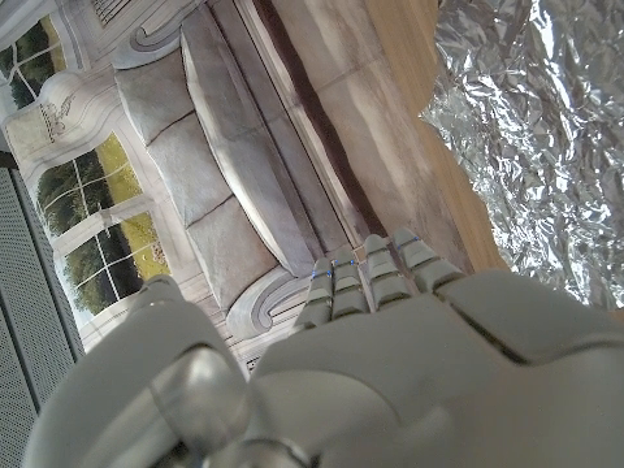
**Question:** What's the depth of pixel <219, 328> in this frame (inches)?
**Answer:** Estimated at 24.0 inches.

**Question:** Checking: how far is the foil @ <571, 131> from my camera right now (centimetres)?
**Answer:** Somewhere near 24.0 centimetres.

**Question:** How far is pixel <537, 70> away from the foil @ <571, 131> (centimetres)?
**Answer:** About 5.2 centimetres.

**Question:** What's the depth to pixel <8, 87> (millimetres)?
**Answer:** It's roughly 696 millimetres from the lens.

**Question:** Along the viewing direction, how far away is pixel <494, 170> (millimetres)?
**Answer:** It's about 342 millimetres away.

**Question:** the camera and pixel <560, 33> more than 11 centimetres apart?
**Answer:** Yep

